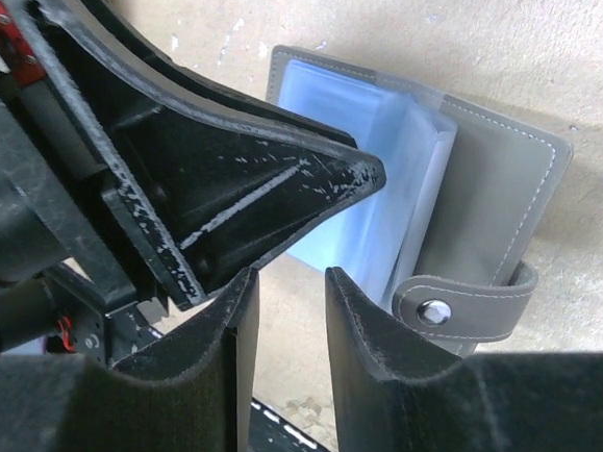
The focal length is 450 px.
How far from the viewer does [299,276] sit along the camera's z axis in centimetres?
26.6

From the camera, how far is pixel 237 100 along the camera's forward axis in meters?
0.162

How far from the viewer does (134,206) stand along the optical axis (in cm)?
12.9

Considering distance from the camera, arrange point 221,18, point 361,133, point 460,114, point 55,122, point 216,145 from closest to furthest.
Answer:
point 55,122 → point 216,145 → point 460,114 → point 361,133 → point 221,18

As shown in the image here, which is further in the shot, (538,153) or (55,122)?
(538,153)

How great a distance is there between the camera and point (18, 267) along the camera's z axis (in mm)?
140

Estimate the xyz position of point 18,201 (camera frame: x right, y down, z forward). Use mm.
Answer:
(-81, -7, 127)

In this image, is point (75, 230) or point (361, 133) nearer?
point (75, 230)

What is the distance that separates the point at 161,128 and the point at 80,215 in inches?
1.31

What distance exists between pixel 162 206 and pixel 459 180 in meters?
0.105

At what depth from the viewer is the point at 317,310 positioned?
266 millimetres

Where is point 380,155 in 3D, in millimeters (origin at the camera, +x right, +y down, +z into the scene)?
(34, -30, 196)

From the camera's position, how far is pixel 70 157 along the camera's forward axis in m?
0.123

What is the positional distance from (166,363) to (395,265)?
11.8 centimetres

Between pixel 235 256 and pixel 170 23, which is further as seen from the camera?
pixel 170 23

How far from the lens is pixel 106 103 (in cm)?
12.1

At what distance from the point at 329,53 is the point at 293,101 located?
2.9cm

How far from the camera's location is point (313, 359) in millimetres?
277

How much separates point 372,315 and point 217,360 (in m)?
0.039

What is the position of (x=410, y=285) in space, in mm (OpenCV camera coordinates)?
(32, 18, 134)

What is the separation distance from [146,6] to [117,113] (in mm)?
199

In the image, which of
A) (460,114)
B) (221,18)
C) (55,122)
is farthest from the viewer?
(221,18)

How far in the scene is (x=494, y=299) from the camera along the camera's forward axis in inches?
5.30
